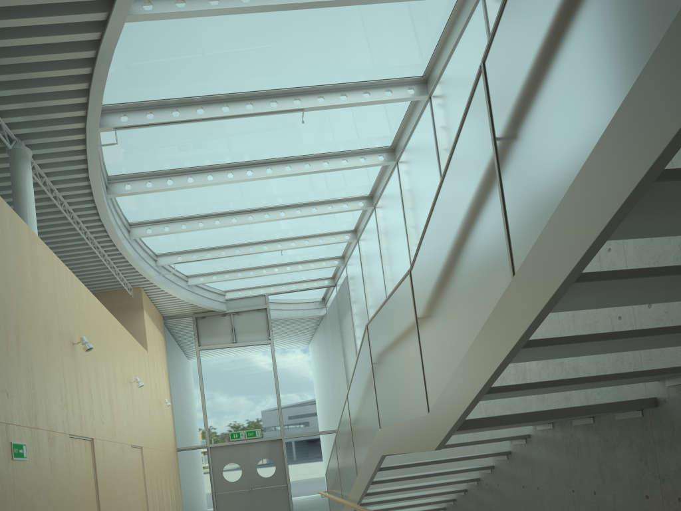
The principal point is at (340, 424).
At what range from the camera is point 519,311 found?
94.3 inches

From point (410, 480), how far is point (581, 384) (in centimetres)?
714

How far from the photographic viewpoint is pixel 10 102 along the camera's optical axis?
219 inches

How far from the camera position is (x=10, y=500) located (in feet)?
14.9

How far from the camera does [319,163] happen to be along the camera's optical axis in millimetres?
8838

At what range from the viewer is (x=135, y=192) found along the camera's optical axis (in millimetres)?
8365

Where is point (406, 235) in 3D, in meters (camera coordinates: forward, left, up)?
(8.99, -1.04, 3.00)

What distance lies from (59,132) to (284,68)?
2640mm

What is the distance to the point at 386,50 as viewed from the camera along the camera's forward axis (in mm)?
6605

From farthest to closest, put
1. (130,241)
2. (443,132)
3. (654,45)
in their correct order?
(130,241) → (443,132) → (654,45)

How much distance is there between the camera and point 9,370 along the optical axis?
4808 millimetres

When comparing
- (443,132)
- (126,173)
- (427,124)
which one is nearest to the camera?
(443,132)

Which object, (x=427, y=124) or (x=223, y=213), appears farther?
(x=223, y=213)

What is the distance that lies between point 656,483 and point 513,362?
5.53 ft

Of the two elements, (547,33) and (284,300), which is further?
(284,300)

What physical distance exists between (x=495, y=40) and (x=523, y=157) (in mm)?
563

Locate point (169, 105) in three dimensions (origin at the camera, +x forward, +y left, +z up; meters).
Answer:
(6.81, 2.06, 3.84)

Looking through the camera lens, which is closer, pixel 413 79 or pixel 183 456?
pixel 413 79

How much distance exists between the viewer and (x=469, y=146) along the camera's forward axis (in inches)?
108

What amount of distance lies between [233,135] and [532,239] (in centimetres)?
677

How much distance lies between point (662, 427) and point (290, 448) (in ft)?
39.3

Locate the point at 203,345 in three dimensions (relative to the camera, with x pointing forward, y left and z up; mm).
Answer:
(15154, 3665, 2119)

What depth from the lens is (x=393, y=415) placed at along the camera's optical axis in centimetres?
478
